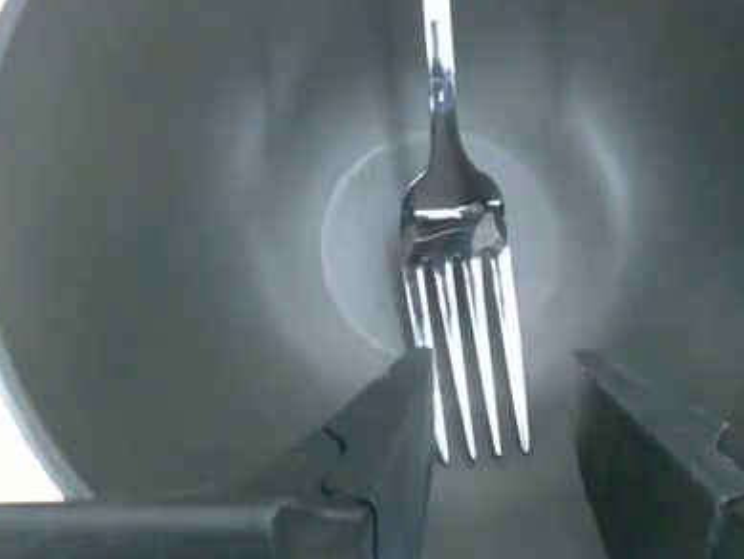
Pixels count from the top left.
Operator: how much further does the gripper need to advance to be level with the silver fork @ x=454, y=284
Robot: 4.9 cm
